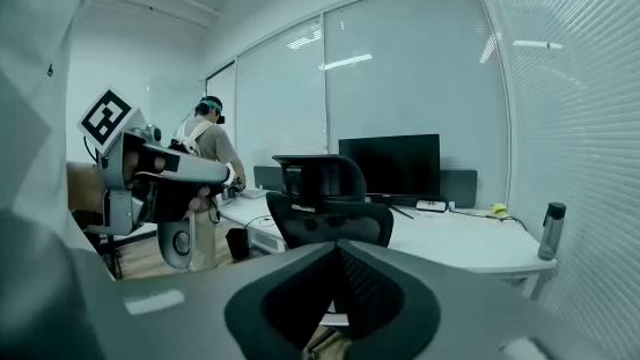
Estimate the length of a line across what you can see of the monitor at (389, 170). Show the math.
Physical size ≈ 34.6 cm
Endpoints: (389, 137), (389, 195)
Size in the image = 195 − 137 = 58 px
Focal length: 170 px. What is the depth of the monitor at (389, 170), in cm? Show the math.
Depth = focal length × physical size / size in the image = 170 × 34.6 / 58 = 101.4 cm
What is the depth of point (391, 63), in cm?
110.9
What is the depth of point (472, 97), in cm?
89.5
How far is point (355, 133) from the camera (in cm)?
127.1
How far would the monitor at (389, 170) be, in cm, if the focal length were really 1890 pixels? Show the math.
Depth = focal length × physical size / size in the image = 1890 × 34.6 / 58 = 1127.5 cm
